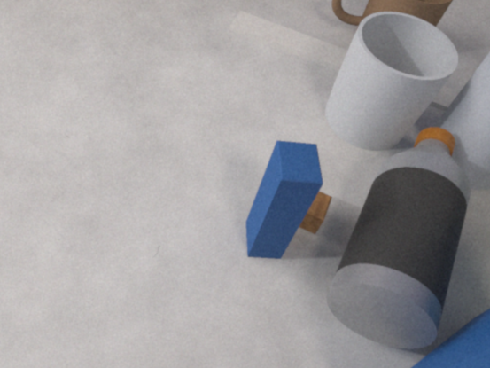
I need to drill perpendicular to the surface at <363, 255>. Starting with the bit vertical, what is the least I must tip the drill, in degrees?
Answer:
50 degrees
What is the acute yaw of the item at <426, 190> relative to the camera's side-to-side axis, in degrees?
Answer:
64 degrees
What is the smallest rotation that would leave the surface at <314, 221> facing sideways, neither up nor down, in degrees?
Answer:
1 degree
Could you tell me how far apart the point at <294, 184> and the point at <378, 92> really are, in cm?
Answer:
15.1 cm
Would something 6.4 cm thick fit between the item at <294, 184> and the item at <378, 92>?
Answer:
Yep
